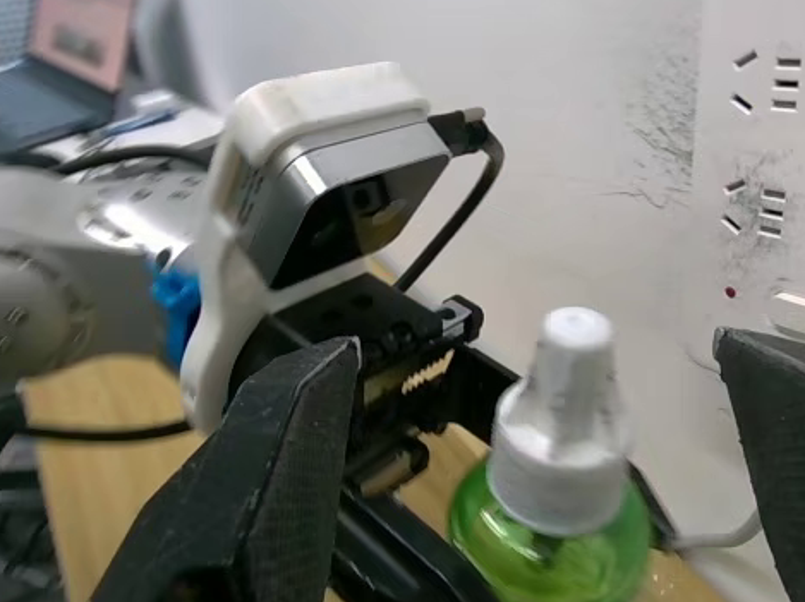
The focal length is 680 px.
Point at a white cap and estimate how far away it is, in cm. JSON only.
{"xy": [556, 470], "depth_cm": 12.3}
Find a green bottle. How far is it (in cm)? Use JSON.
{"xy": [548, 517], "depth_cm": 12.8}
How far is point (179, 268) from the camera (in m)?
0.188
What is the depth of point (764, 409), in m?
0.094
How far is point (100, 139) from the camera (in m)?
0.843
